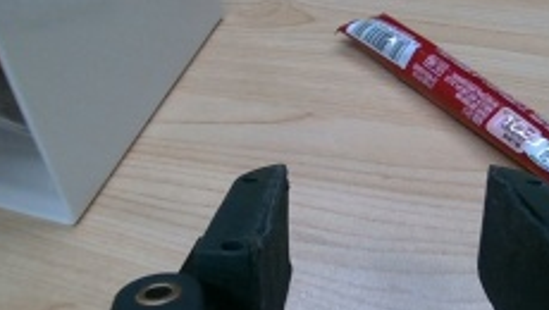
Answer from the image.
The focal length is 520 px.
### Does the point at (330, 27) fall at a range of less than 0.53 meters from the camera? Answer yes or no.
yes

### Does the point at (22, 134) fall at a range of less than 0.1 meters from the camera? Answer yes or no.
no

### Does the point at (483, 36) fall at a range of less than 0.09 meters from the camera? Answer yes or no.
no

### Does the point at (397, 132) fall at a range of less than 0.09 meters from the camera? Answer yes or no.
no

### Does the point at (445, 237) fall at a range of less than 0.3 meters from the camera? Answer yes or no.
yes

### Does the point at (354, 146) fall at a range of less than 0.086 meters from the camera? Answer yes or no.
no

